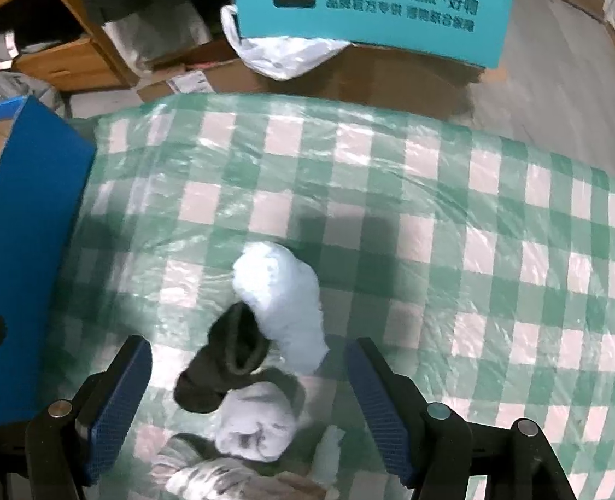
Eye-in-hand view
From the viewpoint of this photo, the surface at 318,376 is 243 millimetres away.
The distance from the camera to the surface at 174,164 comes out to 268 millimetres.
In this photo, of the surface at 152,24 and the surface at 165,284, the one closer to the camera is the surface at 165,284.
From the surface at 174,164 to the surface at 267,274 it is 138 millimetres.
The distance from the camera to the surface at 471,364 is 240 millimetres.
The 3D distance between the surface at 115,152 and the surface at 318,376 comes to 282 millimetres.
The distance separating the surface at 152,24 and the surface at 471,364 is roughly 781 millimetres.
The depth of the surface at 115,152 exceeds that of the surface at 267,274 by 78 millimetres.
